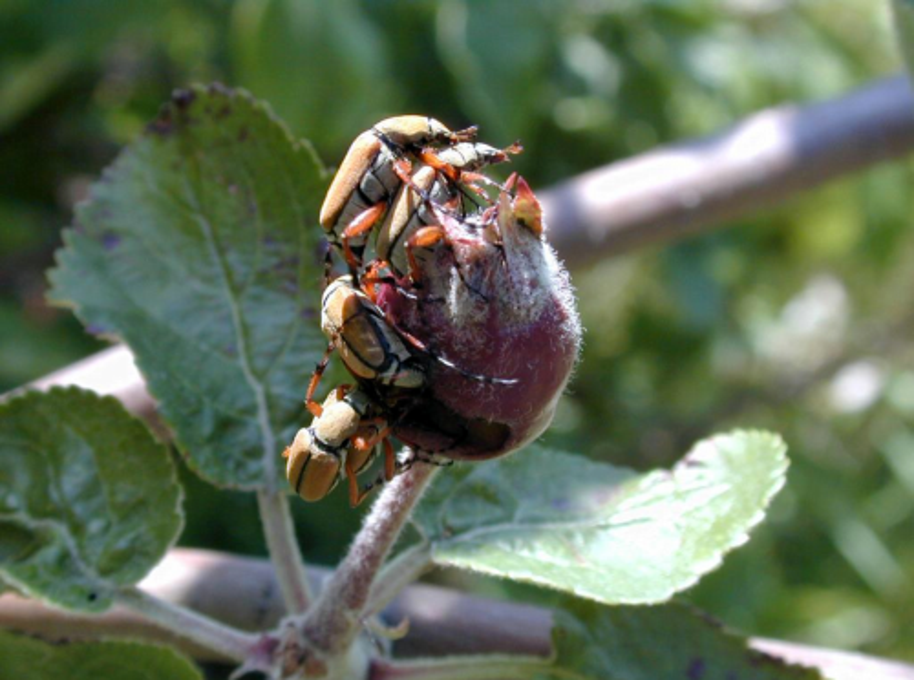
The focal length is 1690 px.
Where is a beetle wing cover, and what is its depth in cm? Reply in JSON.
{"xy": [348, 178], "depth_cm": 12.7}
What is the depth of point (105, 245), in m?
0.16
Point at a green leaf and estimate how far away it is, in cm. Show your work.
Position in the image: (209, 276)
Edge pixels: (183, 94), (234, 485)
Size in pixels = sqrt((234 - 183)**2 + (485 - 94)**2) = 394 px
True size ~ 3.8 cm
Distance = focal length * true size / size in pixels = 1690 * 3.8 / 394 = 16.3 cm
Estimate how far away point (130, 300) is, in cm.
16.0
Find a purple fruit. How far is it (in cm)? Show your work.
Position in the image: (487, 329)
Edge pixels: (476, 457), (512, 176)
Size in pixels = sqrt((512 - 476)**2 + (457 - 176)**2) = 283 px
True size ~ 2.0 cm
Distance = focal length * true size / size in pixels = 1690 * 2.0 / 283 = 11.9 cm
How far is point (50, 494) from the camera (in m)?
0.15
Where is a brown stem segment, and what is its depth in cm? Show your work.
Position in the image: (364, 563)
Edge pixels: (317, 648), (419, 465)
Size in pixels = sqrt((419 - 317)**2 + (648 - 465)**2) = 210 px
True size ~ 1.7 cm
Distance = focal length * true size / size in pixels = 1690 * 1.7 / 210 = 13.7 cm
